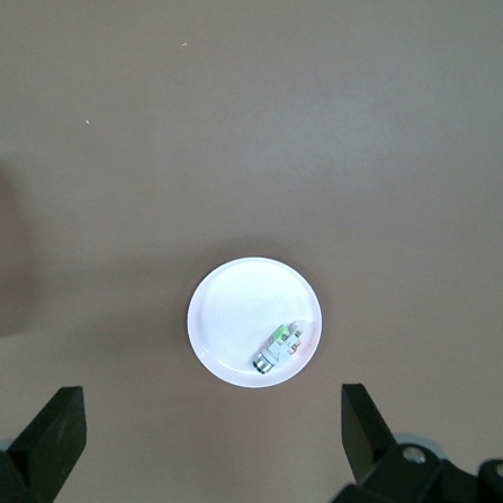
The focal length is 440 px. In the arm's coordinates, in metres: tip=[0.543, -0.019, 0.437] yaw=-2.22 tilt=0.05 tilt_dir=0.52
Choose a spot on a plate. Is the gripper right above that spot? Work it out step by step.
Plate: at (251, 295)
Going straight down, the gripper lands at: (247, 247)
Gap right in the picture ~ 0.005 m
Gap up in the picture ~ -0.065 m
Picture right, in the arm's axes = (cos(yaw), sin(yaw)) = (cos(-2.22), sin(-2.22)) = (-0.605, -0.797)
Picture up, in the arm's axes = (-sin(yaw), cos(yaw)) = (0.797, -0.605)
Move = gap right * picture right + gap up * picture up = 0.005 * (-0.605, -0.797) + (-0.065) * (0.797, -0.605) = (-0.055, 0.035) m
Target = tip + move = (0.543, -0.019) + (-0.055, 0.035) = (0.488, 0.016) m
Distance to move = sqrt((-0.055)**2 + 0.035**2) = 0.065 m
Lined up (within 0.02 m)? 0.065 >= 0.02, so no
